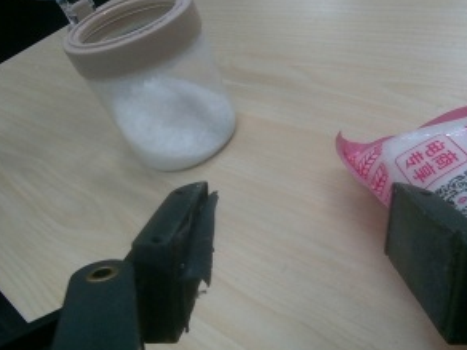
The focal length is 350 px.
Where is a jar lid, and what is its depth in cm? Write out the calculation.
Location: (138, 31)
Opposite edges: (67, 54), (197, 14)
Size in the image = √((197 - 67)² + (54 - 14)²) = 136 px
Real size ≈ 7.4 cm
Distance = focal length · real size / size in the image = 350 · 7.4 / 136 = 19.0 cm
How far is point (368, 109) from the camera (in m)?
0.243
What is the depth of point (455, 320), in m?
0.071
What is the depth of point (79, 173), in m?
0.275
